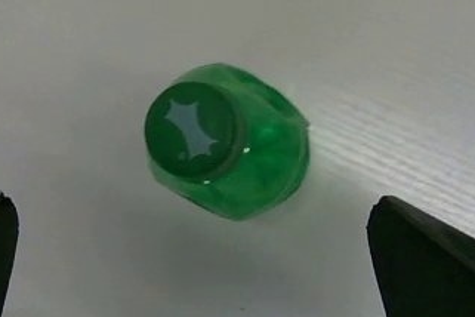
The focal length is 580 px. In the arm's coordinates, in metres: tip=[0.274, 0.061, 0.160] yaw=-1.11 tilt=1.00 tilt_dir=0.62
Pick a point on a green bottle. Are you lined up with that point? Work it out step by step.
Green bottle: at (227, 139)
Where the gripper would land if it went straight down: (234, 206)
Offset right in the picture ≈ 0.006 m
Offset up in the picture ≈ 0.019 m
Picture right, in the arm's axes = (cos(yaw), sin(yaw)) = (cos(-1.11), sin(-1.11)) = (0.445, -0.896)
Picture up, in the arm's axes = (-sin(yaw), cos(yaw)) = (0.896, 0.445)
Move = offset right × picture right + offset up × picture up = 0.006 × (0.445, -0.896) + 0.019 × (0.896, 0.445) = (0.020, 0.003) m
Target = tip + move = (0.274, 0.061) + (0.020, 0.003) = (0.294, 0.064) m
Distance to move = √(0.020² + 0.003²) = 0.02022 m
Lined up (within 0.02 m)? 0.02022 ≥ 0.02, so no
